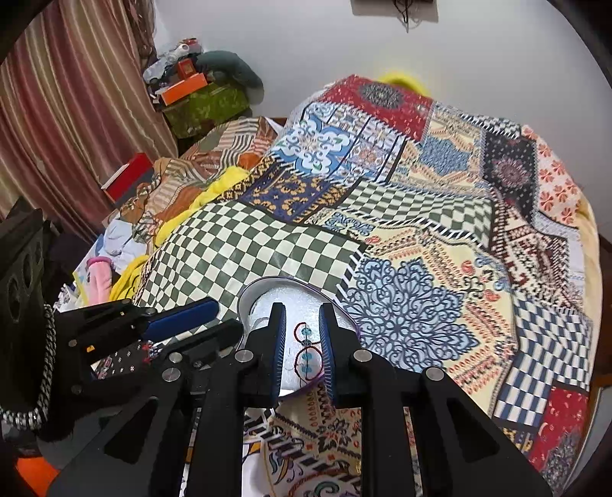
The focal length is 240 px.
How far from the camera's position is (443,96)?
2.697 feet

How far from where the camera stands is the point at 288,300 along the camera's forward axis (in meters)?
0.196

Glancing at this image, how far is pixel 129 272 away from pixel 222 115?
3.956 ft

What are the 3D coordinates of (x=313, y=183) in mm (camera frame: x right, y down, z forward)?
(22, -102, 336)

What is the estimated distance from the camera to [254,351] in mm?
84

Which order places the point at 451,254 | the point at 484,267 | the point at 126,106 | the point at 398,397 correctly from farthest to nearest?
the point at 126,106
the point at 451,254
the point at 484,267
the point at 398,397

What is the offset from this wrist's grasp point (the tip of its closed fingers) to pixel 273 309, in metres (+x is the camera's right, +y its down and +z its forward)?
(-0.013, -0.009, -0.018)

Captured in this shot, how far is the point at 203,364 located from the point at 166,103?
4.904 feet

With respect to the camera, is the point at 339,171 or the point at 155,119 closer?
the point at 339,171

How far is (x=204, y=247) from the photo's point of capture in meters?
0.252

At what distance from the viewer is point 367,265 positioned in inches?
8.11

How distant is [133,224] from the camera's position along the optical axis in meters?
0.640

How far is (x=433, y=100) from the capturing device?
16.96 inches

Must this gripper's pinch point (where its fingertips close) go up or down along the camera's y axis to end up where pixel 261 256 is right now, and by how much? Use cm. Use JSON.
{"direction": "up", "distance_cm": 3.3}

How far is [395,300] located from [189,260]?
8.53 inches

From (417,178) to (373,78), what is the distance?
101.4cm

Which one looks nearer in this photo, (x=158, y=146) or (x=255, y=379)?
(x=255, y=379)

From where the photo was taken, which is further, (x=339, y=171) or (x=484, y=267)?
(x=339, y=171)

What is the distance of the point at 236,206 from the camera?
11.20 inches

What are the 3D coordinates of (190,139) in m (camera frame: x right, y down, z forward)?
(-0.756, -0.799, 1.404)

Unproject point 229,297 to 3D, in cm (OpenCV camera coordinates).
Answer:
(-6.9, 4.5, 23.0)

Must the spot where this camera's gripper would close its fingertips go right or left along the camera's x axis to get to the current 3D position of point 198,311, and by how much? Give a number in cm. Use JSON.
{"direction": "left", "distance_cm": 6.6}

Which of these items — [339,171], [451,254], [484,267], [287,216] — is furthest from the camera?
[339,171]

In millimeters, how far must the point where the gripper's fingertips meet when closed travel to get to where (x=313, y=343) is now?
52

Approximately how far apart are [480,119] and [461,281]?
1.575ft

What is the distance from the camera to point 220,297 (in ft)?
0.760

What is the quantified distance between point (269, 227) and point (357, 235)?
96 mm
